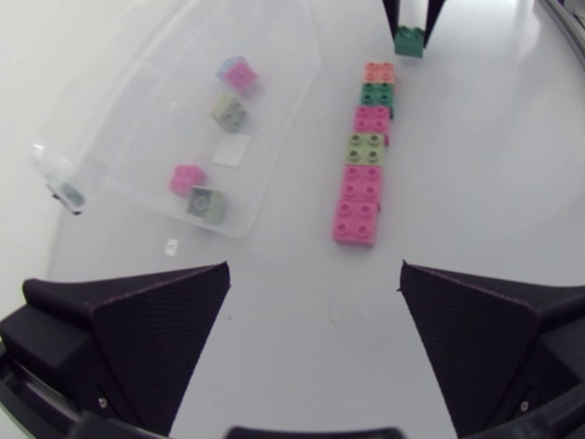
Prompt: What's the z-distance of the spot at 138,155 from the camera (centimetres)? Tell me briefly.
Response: From the lens, the spot at 138,155 is about 13 cm away.

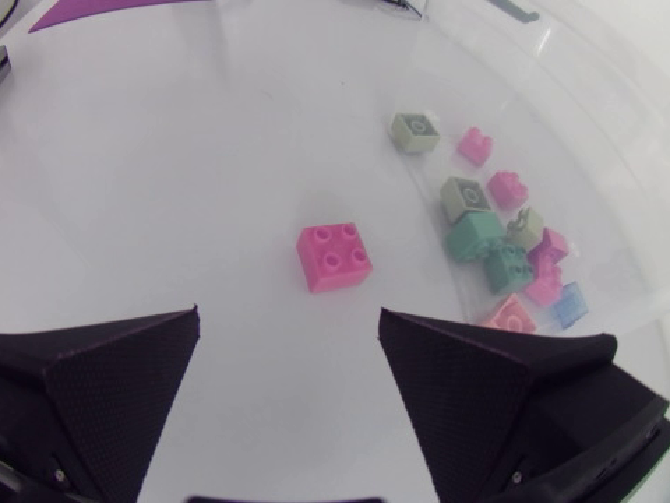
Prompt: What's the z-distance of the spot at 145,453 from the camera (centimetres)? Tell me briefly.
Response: From the lens, the spot at 145,453 is about 6 cm away.

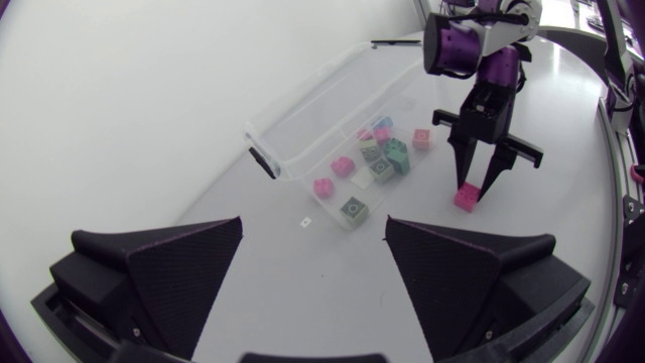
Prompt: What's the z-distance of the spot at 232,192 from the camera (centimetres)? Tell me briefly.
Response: From the lens, the spot at 232,192 is about 57 cm away.

